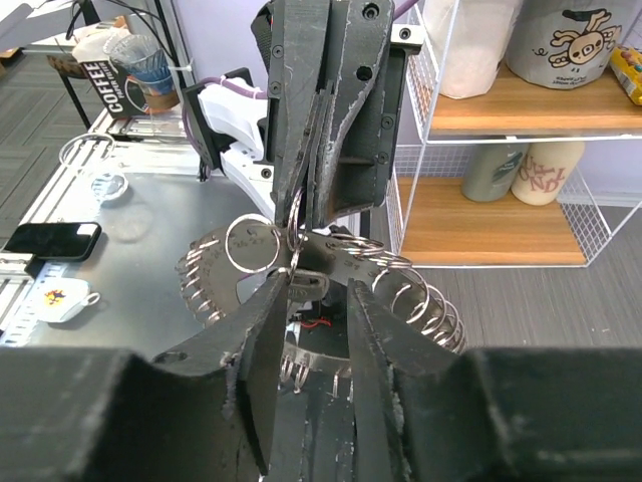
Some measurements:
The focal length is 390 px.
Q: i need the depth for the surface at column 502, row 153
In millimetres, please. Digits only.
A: 588
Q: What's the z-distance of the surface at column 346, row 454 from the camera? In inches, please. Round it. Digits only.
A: 18
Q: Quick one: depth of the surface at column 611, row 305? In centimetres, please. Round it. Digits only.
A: 57
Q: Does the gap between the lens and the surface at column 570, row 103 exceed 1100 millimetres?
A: no
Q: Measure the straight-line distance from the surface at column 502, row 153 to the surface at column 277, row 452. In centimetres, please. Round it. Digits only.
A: 51
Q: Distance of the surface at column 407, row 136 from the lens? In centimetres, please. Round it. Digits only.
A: 68
